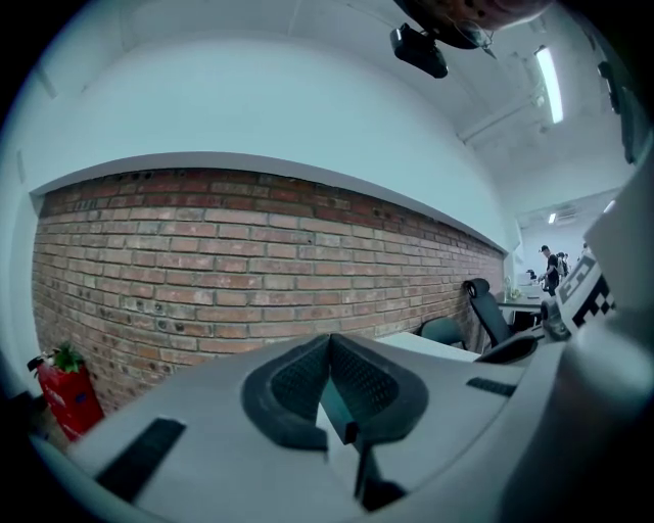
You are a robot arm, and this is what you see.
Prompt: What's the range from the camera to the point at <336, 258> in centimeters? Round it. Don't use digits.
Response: sixty-two centimetres

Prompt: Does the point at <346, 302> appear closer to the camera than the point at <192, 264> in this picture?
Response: no

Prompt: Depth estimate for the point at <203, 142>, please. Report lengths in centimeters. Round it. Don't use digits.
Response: thirty-four centimetres

